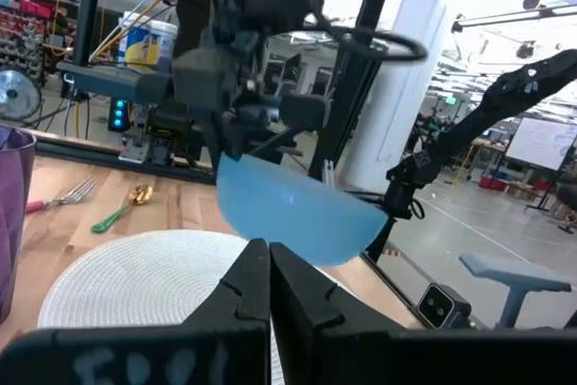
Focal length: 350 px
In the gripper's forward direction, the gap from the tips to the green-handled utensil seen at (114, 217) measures 10.6 inches.
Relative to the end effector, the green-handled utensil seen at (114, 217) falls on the left.
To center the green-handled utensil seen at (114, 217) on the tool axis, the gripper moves 6.1 inches to the left and 4.1 inches down.
